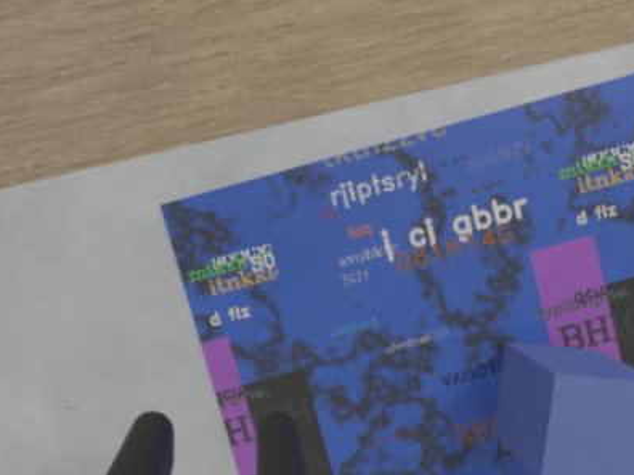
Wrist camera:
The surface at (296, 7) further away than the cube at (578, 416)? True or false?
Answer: true
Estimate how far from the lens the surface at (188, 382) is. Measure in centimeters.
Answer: Looks like 27.7 cm.
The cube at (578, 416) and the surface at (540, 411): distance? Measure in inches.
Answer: Around 0.6 in.
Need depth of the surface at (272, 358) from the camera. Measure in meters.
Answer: Close to 0.279 m.
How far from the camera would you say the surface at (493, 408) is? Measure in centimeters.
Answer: Estimated at 29.5 cm.
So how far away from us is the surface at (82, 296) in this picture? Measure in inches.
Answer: Around 10.5 in.
